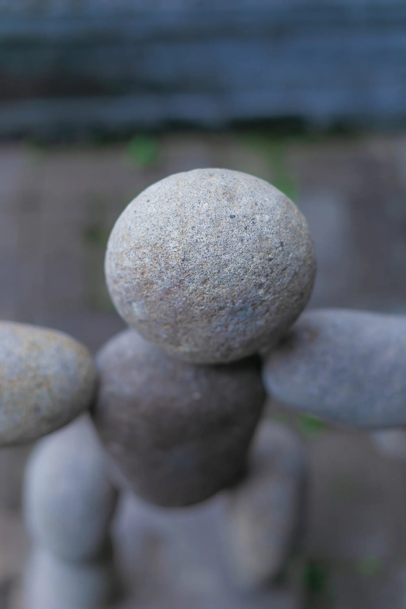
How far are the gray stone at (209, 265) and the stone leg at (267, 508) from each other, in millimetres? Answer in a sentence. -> The real-world distance between the gray stone at (209, 265) and the stone leg at (267, 508) is approximately 227 millimetres.
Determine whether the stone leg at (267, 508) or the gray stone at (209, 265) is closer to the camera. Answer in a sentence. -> For the stone leg at (267, 508) versus the gray stone at (209, 265), closer to the camera is the gray stone.
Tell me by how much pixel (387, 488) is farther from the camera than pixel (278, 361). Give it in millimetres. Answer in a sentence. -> The depth of pixel (387, 488) exceeds that of pixel (278, 361) by 285 millimetres.
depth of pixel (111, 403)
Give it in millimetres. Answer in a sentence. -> The distance between the lens and pixel (111, 403) is 453 millimetres.
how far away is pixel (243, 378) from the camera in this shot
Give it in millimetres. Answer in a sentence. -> The camera is separated from pixel (243, 378) by 451 millimetres.
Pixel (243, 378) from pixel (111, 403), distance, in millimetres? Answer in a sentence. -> As the crow flies, pixel (243, 378) to pixel (111, 403) is 69 millimetres.
